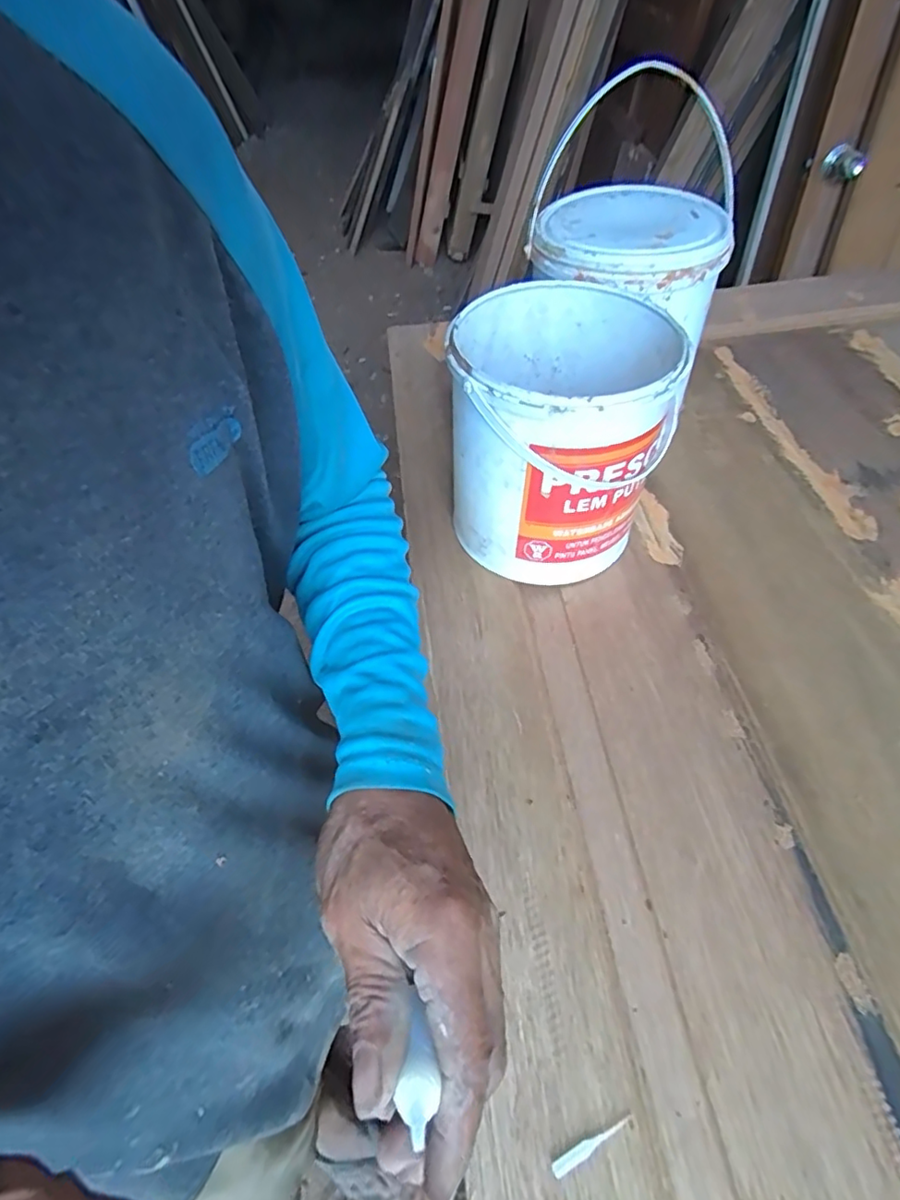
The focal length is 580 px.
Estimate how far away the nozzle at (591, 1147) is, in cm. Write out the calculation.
Edge pixels: (552, 1174), (630, 1115)
Real size ≈ 5.1 cm
Apparent size = sqrt((630 - 552)^2 + (1174 - 1115)^2) = 98 px
Depth = focal length * real size / apparent size = 580 * 5.1 / 98 = 30.2 cm
